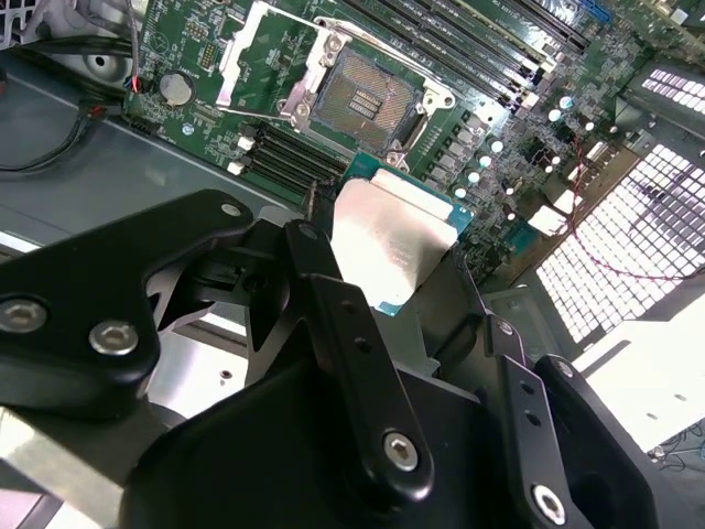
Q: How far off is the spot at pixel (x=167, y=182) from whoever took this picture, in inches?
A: 11.0 inches.
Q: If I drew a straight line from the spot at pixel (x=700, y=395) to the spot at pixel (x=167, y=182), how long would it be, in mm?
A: Straight line: 598 millimetres.
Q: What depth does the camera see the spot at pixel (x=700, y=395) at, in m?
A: Maybe 0.496 metres.
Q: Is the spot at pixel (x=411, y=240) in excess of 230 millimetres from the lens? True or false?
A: false
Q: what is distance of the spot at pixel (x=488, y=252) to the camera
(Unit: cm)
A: The depth is 35.6 centimetres.
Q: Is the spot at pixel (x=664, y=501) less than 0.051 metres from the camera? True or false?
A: false
